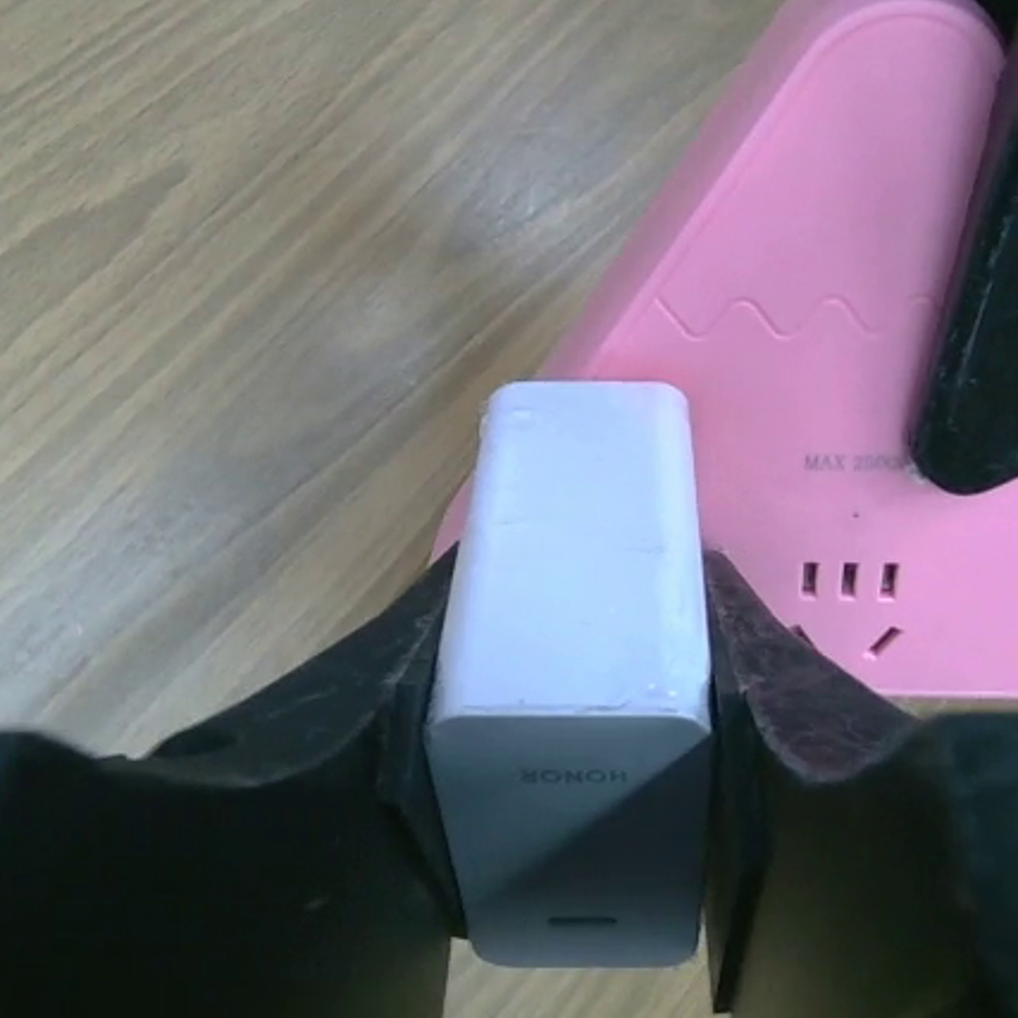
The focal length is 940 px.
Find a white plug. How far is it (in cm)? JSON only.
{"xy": [575, 613], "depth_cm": 9.8}
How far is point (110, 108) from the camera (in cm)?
24.3
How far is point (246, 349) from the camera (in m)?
0.247
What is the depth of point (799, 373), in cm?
12.7
